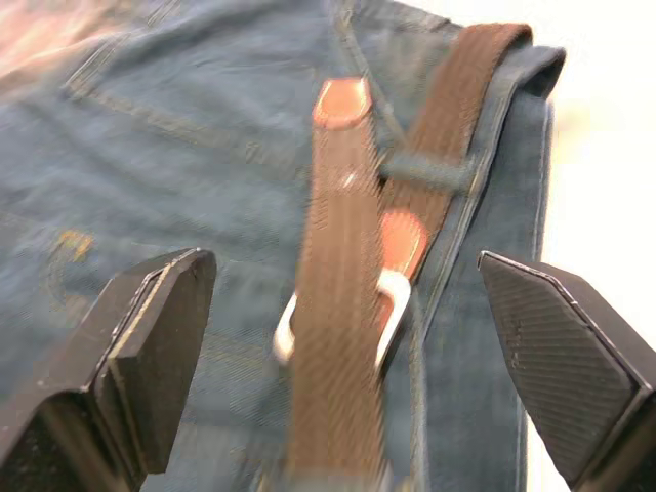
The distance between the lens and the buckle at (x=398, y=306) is 15.7 centimetres.
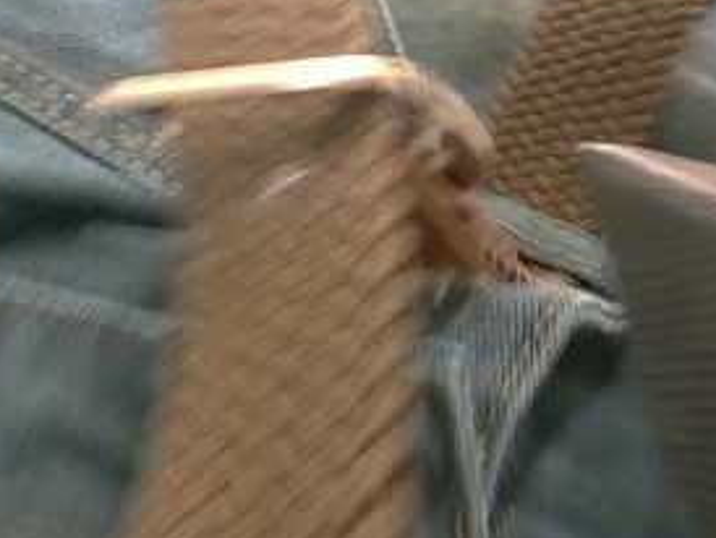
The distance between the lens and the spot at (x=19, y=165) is 20.3 centimetres.
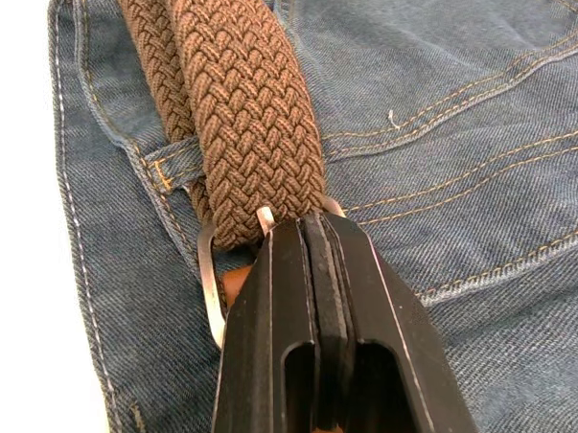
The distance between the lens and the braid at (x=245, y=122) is 8.8 centimetres.
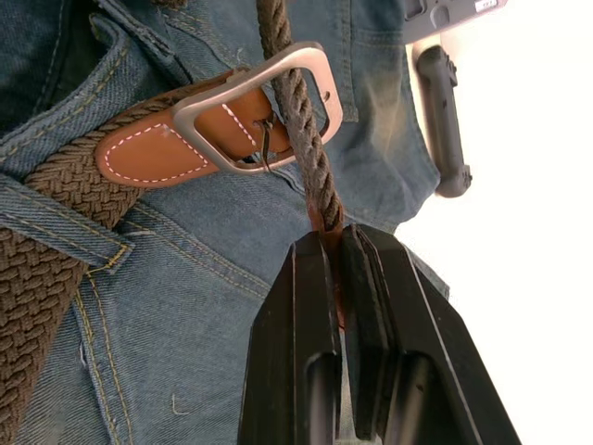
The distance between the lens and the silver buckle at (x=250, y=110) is 10.1 centimetres.
